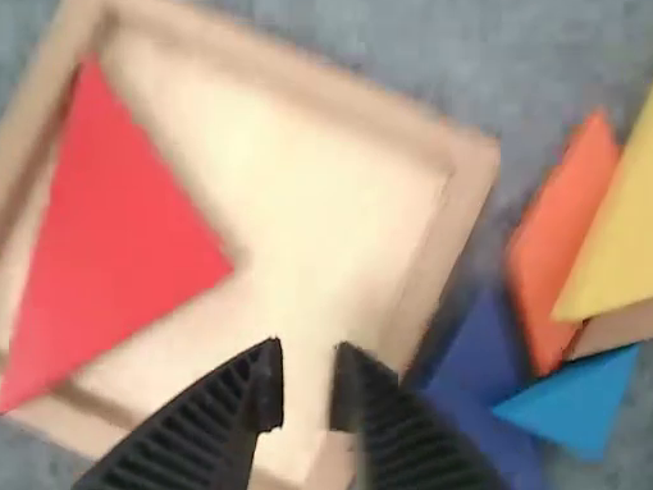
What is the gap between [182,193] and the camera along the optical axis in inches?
6.26

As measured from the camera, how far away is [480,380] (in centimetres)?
15.6

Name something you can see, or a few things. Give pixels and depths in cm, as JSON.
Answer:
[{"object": "red triangle", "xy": [100, 242], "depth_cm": 15.8}, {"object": "tray", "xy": [459, 210], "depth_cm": 15.8}, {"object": "light blue triangle", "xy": [567, 397], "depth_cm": 15.3}]

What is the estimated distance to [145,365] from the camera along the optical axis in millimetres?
161

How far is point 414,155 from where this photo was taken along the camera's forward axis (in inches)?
6.34

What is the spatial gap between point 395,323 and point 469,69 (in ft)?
0.25

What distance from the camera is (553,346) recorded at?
0.15m

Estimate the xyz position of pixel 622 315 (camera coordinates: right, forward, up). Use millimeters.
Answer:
(81, 158, -19)

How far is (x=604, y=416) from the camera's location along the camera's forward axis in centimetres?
15.4

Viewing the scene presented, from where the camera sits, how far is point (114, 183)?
159mm

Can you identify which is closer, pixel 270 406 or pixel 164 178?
pixel 270 406

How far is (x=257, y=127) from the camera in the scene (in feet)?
0.54

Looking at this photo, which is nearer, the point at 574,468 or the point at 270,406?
the point at 270,406

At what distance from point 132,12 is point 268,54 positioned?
1.54 inches

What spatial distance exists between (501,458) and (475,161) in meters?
0.08

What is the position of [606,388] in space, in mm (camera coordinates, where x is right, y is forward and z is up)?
(76, 155, -39)

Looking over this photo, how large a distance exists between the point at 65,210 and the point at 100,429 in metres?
0.06
